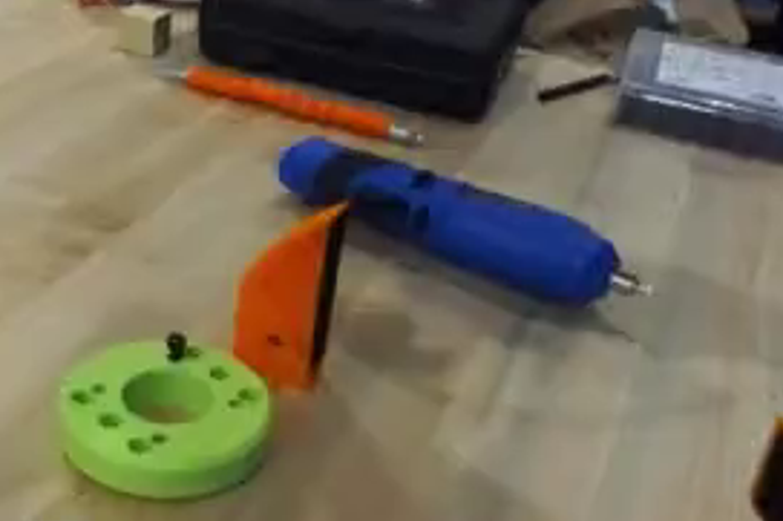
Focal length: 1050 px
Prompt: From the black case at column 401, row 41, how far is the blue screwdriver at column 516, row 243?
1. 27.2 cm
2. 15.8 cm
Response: 1

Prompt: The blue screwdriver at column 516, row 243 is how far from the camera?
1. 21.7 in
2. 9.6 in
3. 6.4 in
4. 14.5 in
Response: 1

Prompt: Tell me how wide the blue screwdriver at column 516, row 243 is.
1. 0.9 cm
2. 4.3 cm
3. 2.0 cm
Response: 2

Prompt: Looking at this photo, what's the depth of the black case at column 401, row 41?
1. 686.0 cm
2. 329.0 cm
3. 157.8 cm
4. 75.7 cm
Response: 4

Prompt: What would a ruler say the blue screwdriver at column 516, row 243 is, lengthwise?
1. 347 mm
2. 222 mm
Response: 2

